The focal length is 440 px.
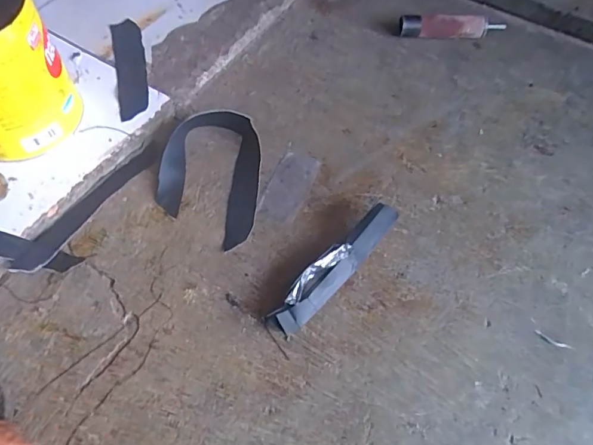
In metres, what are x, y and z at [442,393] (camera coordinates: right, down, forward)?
(0.141, 0.166, 0.424)

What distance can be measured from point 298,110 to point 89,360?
1.329 ft

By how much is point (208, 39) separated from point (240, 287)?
39.8cm

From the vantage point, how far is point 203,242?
1.642 feet

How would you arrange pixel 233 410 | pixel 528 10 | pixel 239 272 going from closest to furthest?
pixel 233 410
pixel 239 272
pixel 528 10

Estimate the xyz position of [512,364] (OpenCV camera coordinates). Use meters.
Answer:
(0.216, 0.142, 0.438)

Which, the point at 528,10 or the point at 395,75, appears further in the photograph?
the point at 528,10

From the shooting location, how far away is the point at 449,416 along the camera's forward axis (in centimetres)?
41.4

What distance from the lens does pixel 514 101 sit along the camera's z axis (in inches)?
24.96

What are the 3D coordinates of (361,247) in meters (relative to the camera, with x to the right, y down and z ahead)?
(0.073, 0.028, 0.490)

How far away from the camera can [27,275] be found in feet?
1.540

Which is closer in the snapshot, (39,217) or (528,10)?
(39,217)

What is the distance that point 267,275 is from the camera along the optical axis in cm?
48.0

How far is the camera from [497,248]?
0.509 metres

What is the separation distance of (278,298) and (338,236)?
101 millimetres

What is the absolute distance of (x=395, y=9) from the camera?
2.377 feet

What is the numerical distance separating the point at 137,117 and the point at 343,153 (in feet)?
0.898

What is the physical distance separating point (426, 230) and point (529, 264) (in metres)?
0.119

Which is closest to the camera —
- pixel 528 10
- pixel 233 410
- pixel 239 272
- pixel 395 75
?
pixel 233 410

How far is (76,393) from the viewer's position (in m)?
0.410

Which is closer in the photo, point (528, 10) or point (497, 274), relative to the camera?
point (497, 274)

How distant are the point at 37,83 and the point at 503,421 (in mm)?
592

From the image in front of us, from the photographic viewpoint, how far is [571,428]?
0.410 meters
